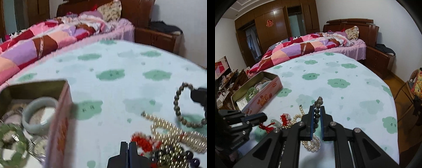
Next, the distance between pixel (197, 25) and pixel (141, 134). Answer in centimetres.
roughly 184.4 cm
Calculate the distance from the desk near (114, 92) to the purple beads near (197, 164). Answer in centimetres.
roughly 18.6 cm
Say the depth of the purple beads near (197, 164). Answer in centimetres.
roughly 10.7 cm
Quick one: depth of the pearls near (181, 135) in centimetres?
roughly 14.9 cm
